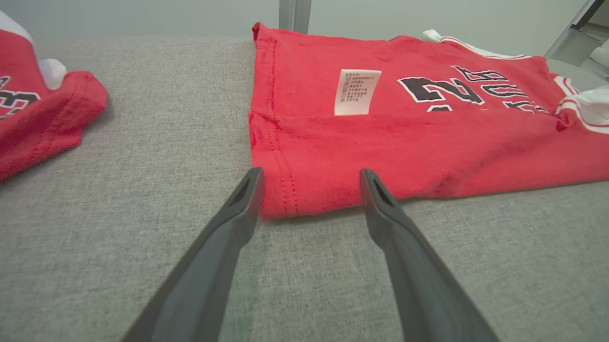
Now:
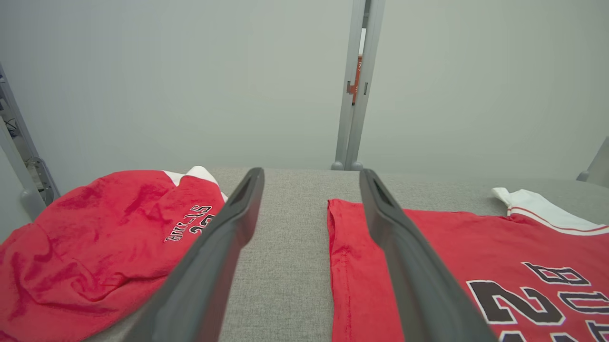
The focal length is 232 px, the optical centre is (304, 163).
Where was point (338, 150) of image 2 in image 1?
[282, 24]
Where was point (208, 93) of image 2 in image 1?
out of view
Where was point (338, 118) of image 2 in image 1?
out of view
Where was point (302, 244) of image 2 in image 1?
[205, 132]
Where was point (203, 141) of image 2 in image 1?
[78, 15]
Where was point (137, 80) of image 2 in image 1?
out of view
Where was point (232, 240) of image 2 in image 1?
on the gripper
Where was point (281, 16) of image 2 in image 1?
out of view
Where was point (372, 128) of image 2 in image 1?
out of view
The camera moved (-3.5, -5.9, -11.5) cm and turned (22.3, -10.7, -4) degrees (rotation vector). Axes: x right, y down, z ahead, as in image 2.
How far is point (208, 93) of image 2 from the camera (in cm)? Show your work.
Match in image 1: out of view, so can't triangulate
Estimated depth ~ 67.0 cm
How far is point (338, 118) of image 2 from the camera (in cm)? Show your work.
Match in image 1: out of view, so can't triangulate
Estimated depth ~ 72.0 cm
